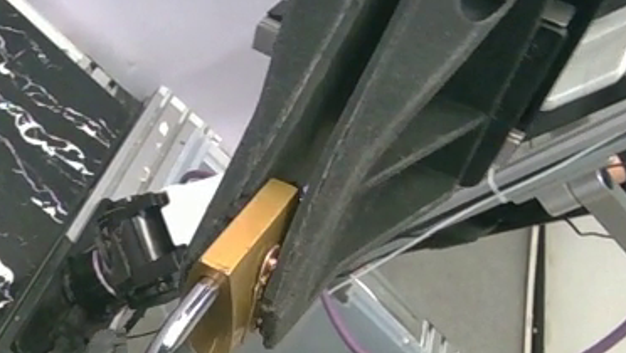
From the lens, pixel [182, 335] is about 133 mm away.
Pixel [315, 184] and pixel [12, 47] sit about 649 mm from each other.
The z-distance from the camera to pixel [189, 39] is 797 mm.
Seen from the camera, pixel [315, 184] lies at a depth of 154 mm.
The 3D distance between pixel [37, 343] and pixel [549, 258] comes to 3022 mm.
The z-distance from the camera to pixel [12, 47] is 712 mm.
